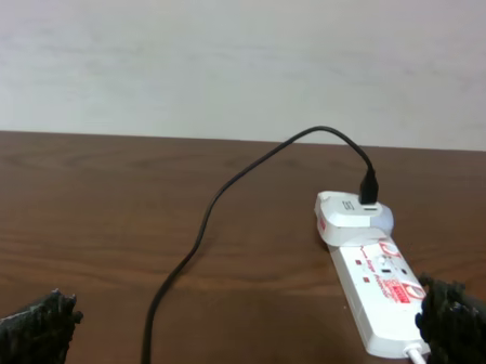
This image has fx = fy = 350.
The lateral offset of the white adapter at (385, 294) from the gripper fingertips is 12.3 centimeters right.
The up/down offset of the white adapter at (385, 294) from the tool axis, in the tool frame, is 12.6 centimeters down.
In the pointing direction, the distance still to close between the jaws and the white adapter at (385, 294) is 16.0 centimeters.
